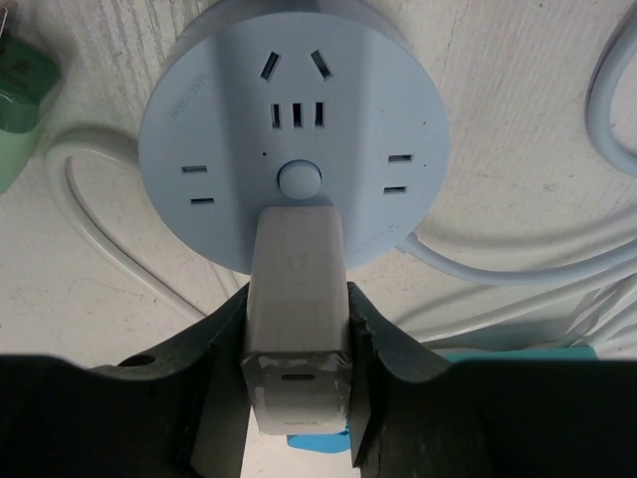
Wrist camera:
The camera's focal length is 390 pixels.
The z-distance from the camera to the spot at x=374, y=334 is 93mm.
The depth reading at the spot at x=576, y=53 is 135mm.
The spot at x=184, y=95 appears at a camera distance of 105mm.
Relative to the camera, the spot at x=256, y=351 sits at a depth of 99mm.
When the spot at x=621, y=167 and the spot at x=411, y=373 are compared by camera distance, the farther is the spot at x=621, y=167.
